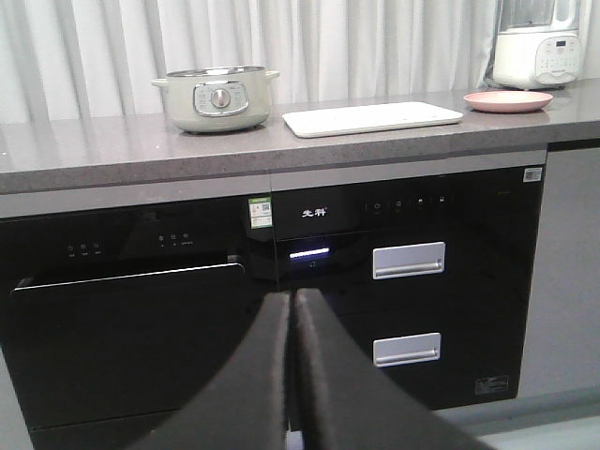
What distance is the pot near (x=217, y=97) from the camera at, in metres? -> 1.004m.
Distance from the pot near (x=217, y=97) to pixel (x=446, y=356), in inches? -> 32.1in.
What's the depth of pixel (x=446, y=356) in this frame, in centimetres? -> 112.9cm.
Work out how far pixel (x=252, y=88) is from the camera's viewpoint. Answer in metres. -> 1.049m.
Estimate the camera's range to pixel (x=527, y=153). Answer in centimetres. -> 97.0cm.
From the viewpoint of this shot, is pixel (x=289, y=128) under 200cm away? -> Yes.
